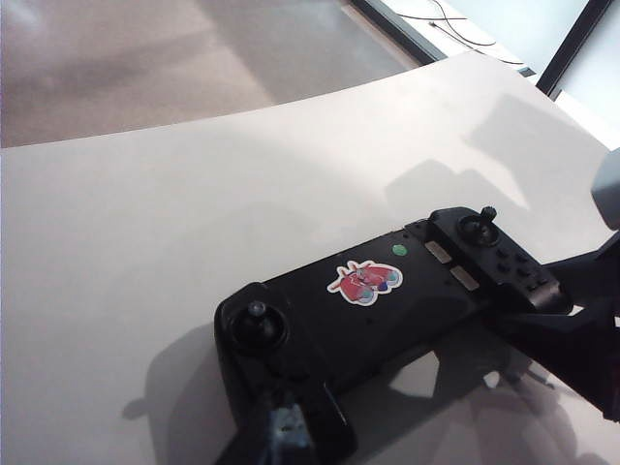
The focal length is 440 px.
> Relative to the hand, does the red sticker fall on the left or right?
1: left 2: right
2: right
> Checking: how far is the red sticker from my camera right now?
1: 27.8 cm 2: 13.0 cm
1: 27.8 cm
